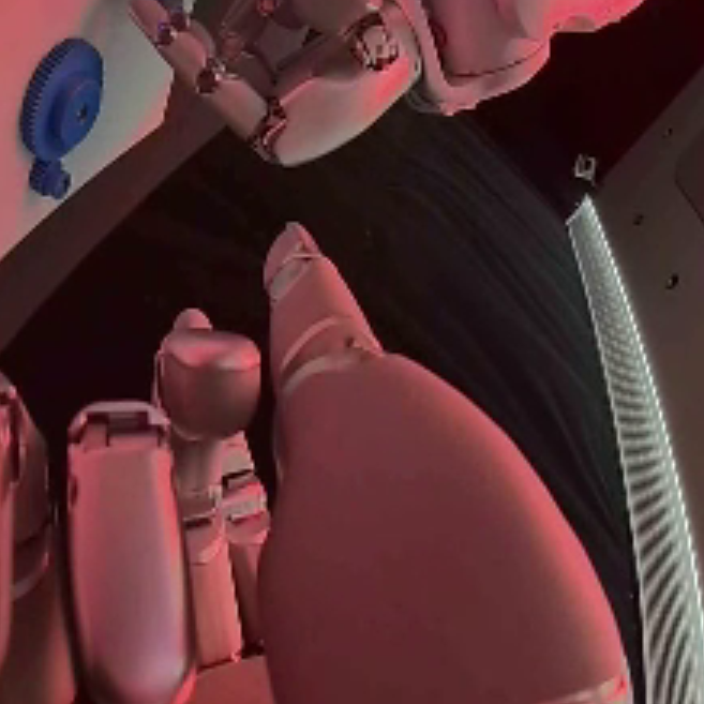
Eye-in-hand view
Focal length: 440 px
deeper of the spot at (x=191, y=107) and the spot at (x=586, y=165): spot at (x=586, y=165)
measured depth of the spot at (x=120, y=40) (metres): 0.23
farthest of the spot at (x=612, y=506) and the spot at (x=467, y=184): spot at (x=467, y=184)
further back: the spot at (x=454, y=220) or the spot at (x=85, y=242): spot at (x=454, y=220)
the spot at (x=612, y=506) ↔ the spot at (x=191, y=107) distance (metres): 1.91
